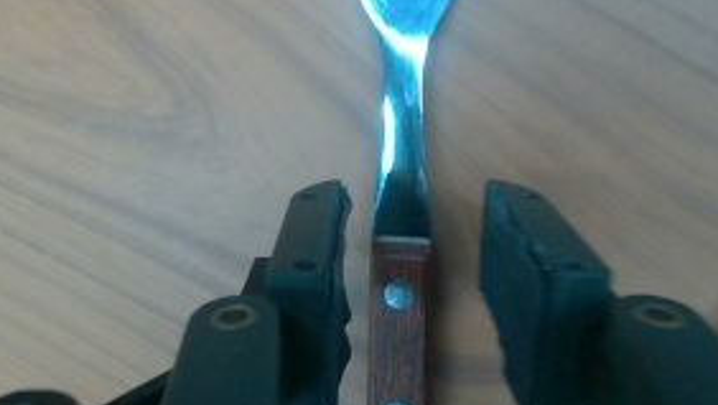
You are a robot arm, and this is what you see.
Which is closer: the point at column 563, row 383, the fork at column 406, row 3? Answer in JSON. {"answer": "point at column 563, row 383"}
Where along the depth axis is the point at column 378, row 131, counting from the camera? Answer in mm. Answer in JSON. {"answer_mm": 121}
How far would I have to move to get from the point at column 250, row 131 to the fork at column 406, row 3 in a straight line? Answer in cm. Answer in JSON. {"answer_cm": 4.4}
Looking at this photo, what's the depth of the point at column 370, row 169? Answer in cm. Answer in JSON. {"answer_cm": 12.3}
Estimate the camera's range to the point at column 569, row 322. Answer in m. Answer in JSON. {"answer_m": 0.071}
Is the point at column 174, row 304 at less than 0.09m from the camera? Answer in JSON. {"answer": false}
